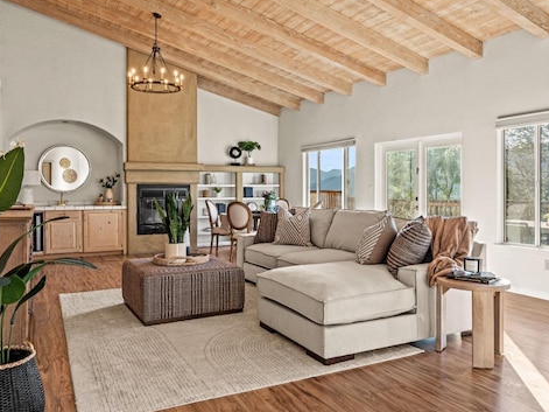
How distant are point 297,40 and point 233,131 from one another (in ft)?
12.2

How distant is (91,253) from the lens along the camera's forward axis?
827 centimetres

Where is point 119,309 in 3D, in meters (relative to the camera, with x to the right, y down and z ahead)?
(-1.42, 0.95, 4.49)

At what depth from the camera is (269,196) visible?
934 cm

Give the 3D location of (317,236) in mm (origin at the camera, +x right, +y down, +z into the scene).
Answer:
(478, 335, 5387)

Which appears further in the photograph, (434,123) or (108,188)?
(108,188)

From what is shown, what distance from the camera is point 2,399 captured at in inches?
87.7

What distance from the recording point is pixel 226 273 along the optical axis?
13.9ft

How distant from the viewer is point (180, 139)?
29.0ft

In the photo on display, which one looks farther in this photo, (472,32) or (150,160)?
(150,160)

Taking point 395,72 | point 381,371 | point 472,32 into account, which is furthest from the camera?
point 395,72

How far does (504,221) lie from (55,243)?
6.62 metres

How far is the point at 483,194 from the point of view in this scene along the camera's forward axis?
5723 mm

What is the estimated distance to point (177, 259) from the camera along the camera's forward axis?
4305 mm

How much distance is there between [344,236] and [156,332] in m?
2.12

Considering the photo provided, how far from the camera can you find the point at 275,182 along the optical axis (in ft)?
33.7

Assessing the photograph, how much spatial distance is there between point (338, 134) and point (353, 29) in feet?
9.18

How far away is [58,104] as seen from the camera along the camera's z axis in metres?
7.94

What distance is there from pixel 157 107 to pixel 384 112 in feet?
13.1

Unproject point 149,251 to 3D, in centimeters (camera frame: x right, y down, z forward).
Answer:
(-220, 80, 865)

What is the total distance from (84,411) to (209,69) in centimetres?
702

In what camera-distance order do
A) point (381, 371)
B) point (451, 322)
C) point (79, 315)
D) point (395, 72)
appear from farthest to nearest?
1. point (395, 72)
2. point (79, 315)
3. point (451, 322)
4. point (381, 371)

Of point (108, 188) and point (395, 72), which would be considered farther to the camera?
point (108, 188)
